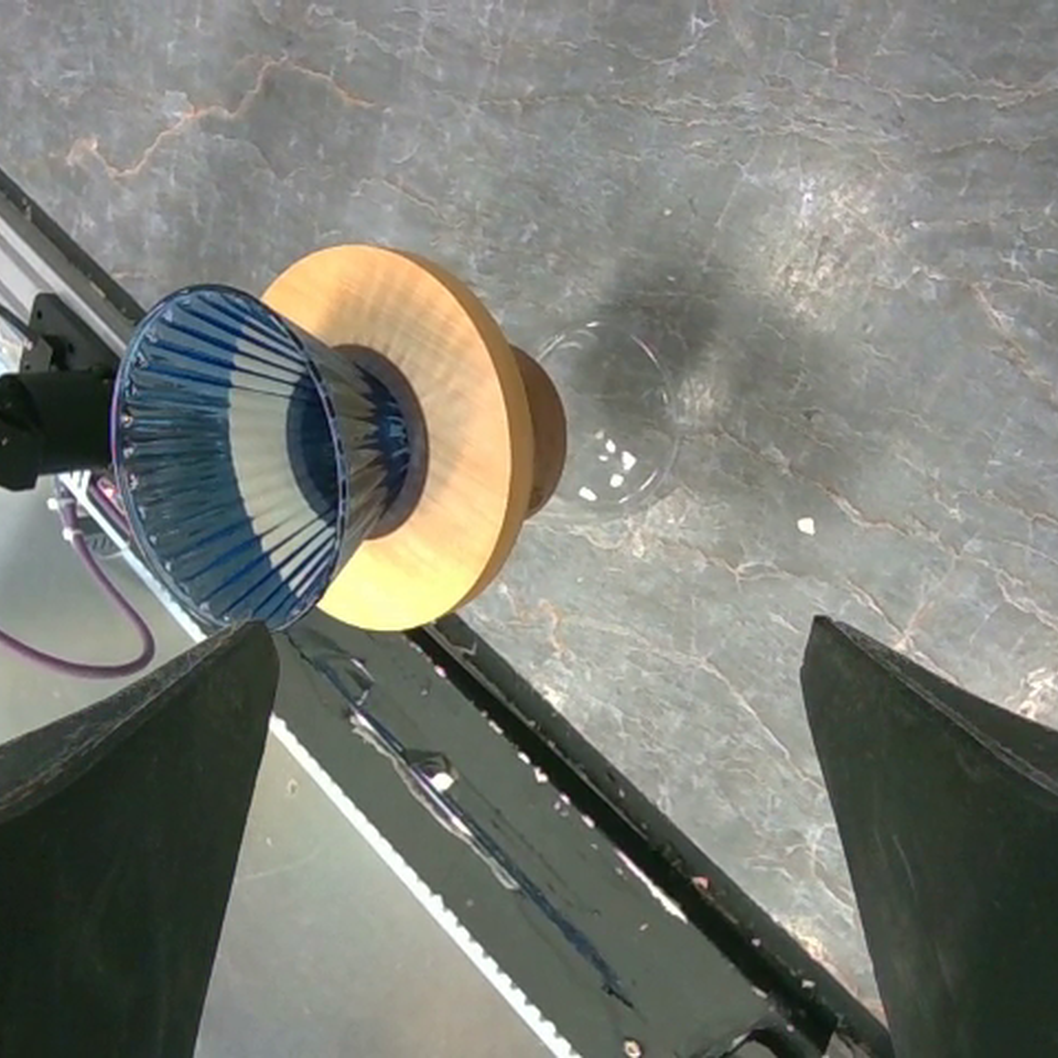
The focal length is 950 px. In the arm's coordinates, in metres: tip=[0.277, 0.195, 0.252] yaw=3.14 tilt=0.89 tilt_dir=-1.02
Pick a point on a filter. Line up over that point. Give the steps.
Filter: at (263, 424)
Going straight down, the gripper lands at: (904, 486)
Error right in the image ≈ -0.164 m
Error up in the image ≈ 0.028 m
Image right, in the arm's axes = (cos(yaw), sin(yaw)) = (cos(3.14), sin(3.14)) = (-1.000, 0.002)
Image up, in the arm's axes = (-sin(yaw), cos(yaw)) = (-0.002, -1.000)
Move = error right × image right + error up × image up = -0.164 × (-1.000, 0.002) + 0.028 × (-0.002, -1.000) = (0.164, -0.028) m
New position = tip + move = (0.277, 0.195) + (0.164, -0.028) = (0.441, 0.167) m
Length of the move = √(0.164² + (-0.028)²) = 0.166 m
Lined up before the move (within 0.02 m)? 0.166 ≥ 0.02, so no
